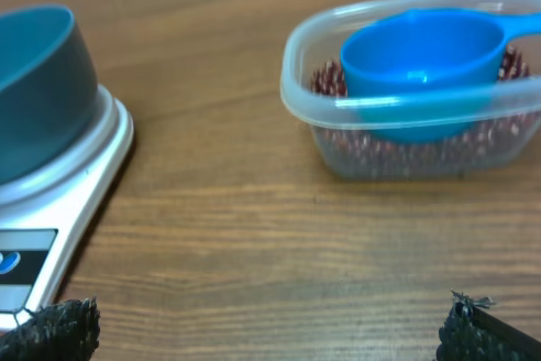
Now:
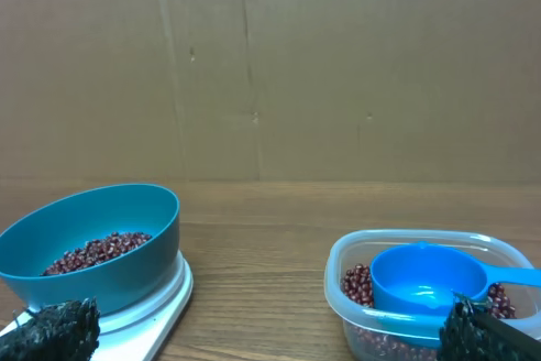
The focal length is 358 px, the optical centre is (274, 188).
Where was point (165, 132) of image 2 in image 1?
out of view
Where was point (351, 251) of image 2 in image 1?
[317, 44]
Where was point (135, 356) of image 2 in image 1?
[68, 214]
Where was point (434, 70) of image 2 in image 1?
out of view
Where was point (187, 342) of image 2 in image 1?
[135, 192]
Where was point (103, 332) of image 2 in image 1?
[25, 196]
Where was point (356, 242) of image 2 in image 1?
[324, 31]
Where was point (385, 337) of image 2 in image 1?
[365, 138]
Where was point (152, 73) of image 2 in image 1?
out of view
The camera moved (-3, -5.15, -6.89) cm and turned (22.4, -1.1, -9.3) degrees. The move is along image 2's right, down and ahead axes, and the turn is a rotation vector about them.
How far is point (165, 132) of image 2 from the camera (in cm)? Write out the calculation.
Same point in image 1: out of view, so can't triangulate
Depth by eye ~ 65.9 cm
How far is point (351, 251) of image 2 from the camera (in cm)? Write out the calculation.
Same point in image 1: (317, 44)
Lens distortion: small
Without the rotation = (317, 44) rotated by (-22.4, 1.1, 9.3) degrees = (331, 199)
Shift in y = 199 - 251 = -52 px
Pixels from centre = 199 - 188 = 11 px
Depth = (focal length * move down - pixels from centre * move ahead) / shift = (358 * (-5.15) - 11 * (-6.89)) / (-52) = (-1843.7 - (-75.79)) / (-52) = -1767.91 / (-52) = 34.0 cm
